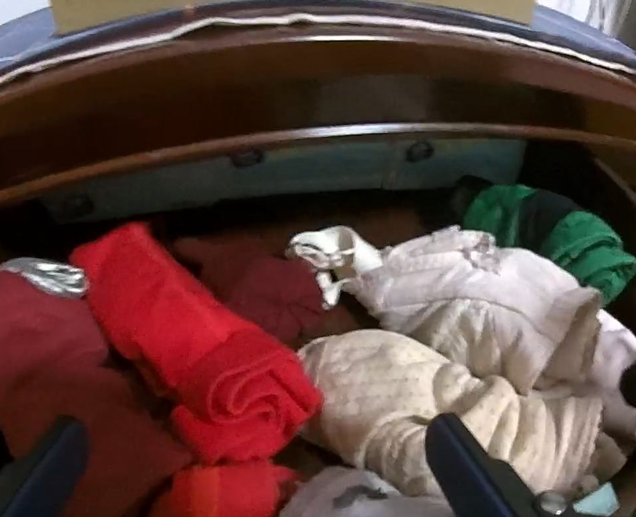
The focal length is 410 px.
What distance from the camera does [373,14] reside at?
16.1 cm

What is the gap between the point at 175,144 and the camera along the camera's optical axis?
0.542ft

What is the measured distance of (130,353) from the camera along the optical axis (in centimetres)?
13.8

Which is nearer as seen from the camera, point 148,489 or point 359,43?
point 148,489

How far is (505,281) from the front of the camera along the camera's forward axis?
147 mm

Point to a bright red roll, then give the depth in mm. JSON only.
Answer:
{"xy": [200, 341], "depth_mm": 133}

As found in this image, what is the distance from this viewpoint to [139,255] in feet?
0.547

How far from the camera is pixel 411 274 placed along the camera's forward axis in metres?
0.171

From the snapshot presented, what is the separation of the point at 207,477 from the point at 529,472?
88 millimetres

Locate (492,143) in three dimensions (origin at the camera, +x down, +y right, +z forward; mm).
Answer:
(-84, 128, 269)

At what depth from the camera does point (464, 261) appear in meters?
0.162

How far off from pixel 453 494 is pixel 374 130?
6.47 inches

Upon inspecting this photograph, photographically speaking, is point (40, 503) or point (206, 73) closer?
point (40, 503)

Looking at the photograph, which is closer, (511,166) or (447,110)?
(447,110)

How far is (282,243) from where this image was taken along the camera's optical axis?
241 mm

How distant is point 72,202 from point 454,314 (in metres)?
0.238

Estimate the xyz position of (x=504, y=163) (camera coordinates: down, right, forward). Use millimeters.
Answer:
(-74, 144, 283)

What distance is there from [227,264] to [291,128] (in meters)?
0.072
